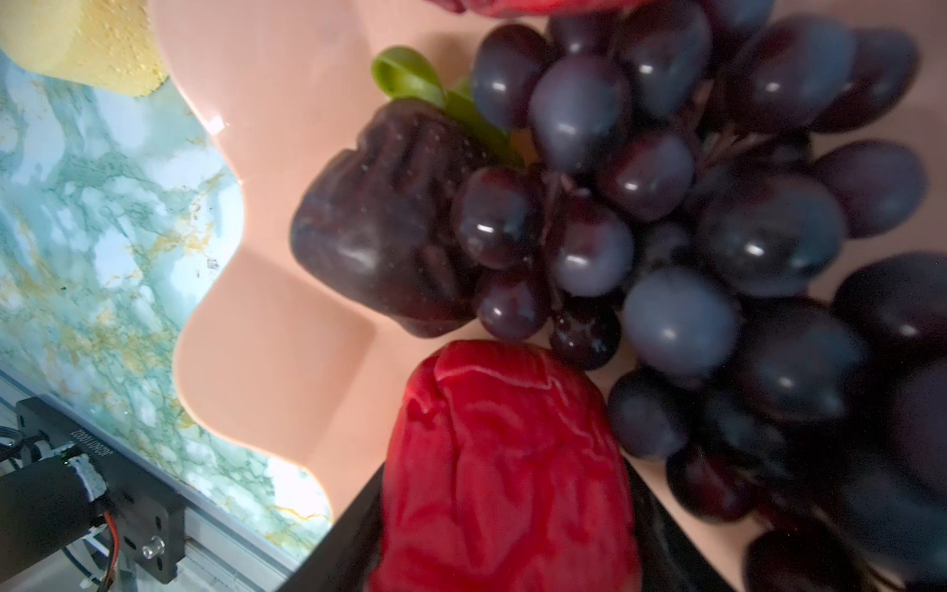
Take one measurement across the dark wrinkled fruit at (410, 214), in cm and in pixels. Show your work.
True size ≈ 4.2 cm
Edges: (362, 303), (460, 126)
Size in the image = √((460 - 362)² + (303 - 126)²) = 202 px
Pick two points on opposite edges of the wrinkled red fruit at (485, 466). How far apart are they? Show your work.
True size ≈ 5.3 cm
Edges: (385, 466), (624, 466)
Size in the image = 624 - 385 = 239 px
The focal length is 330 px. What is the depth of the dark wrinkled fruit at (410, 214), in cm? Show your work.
Depth = focal length · true size / size in the image = 330 · 4.2 / 202 = 6.9 cm
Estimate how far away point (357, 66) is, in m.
0.10
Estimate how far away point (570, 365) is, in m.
0.08
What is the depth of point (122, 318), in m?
0.23
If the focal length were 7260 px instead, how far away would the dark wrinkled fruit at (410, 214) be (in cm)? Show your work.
Depth = focal length · true size / size in the image = 7260 · 4.2 / 202 = 151.0 cm
